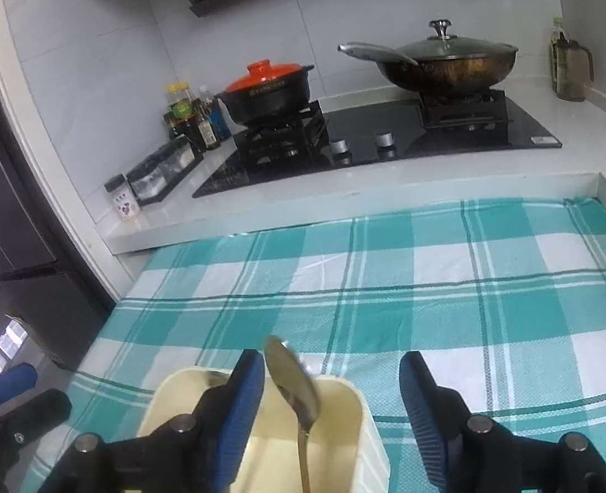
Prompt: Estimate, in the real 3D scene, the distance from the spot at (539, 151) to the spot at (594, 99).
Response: 41.8 centimeters

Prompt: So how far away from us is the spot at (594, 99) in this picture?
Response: 56.9 centimeters

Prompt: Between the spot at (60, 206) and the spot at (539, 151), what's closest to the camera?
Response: The spot at (539, 151)

